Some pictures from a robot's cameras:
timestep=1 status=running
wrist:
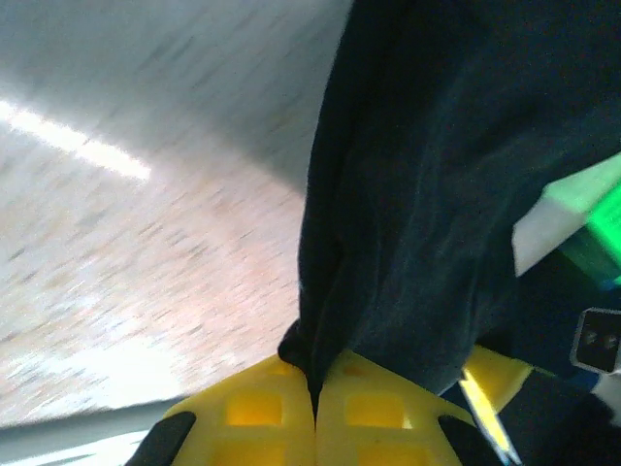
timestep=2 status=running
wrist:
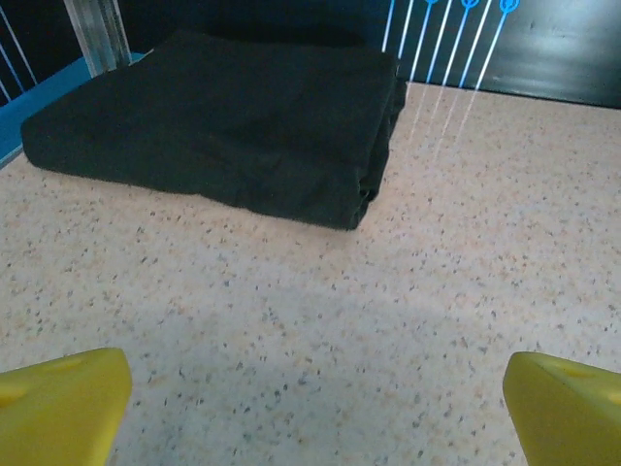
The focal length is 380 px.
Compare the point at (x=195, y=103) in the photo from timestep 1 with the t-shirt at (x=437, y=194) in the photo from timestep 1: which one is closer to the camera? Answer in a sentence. The point at (x=195, y=103) in the photo from timestep 1 is closest.
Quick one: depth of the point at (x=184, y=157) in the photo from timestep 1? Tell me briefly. 10.5 centimetres, roughly.
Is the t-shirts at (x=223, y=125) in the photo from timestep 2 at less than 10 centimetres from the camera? no
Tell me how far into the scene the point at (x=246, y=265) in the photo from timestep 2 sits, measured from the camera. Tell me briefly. Roughly 22.0 centimetres.
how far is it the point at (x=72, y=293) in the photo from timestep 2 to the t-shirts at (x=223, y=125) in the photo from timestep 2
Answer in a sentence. My estimate is 13.2 centimetres.
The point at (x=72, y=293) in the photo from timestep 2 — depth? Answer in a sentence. The depth is 19.9 centimetres.
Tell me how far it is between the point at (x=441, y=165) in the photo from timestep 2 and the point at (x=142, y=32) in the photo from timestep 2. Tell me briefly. Somewhere around 37.9 centimetres.
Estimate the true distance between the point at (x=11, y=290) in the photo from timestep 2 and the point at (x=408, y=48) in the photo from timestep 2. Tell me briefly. Looks like 40.6 centimetres.
